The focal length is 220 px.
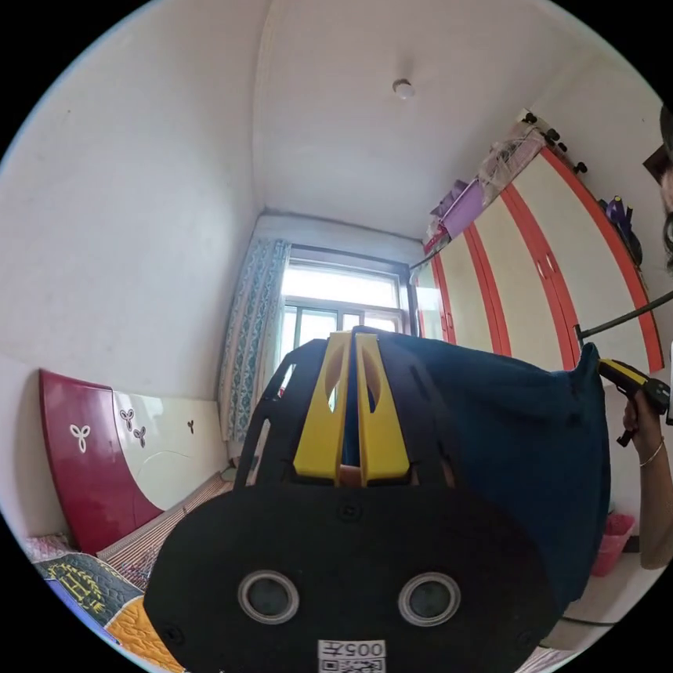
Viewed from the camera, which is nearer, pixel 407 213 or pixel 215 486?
pixel 215 486

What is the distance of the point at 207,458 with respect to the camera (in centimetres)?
137.7

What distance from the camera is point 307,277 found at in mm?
2832

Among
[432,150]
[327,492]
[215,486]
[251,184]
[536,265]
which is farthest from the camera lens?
[251,184]

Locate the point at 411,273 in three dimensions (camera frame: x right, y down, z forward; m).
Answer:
(0.965, -0.829, 2.680)

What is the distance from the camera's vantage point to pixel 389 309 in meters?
2.96

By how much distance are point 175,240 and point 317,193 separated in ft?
6.16

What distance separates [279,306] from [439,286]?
1.72 m

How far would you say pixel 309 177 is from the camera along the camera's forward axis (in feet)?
6.98

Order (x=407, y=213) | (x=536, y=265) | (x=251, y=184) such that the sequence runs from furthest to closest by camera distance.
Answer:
1. (x=407, y=213)
2. (x=251, y=184)
3. (x=536, y=265)

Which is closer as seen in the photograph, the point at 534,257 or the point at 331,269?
the point at 534,257

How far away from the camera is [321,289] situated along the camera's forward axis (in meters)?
2.83

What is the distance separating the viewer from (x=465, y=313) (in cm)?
169.7

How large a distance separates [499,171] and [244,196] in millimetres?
2465

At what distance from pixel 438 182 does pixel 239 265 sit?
2.47 metres

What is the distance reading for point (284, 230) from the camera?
265.0cm

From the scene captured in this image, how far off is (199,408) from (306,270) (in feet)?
6.86

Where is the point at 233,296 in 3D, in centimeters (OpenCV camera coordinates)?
(-115.8, -45.1, 232.3)

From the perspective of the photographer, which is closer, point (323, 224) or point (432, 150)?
point (432, 150)

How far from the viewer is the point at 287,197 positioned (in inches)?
95.97

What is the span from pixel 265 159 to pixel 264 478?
9.040ft

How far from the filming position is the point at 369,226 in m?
2.92

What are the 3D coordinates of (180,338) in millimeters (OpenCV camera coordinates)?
(-1071, 9, 1303)
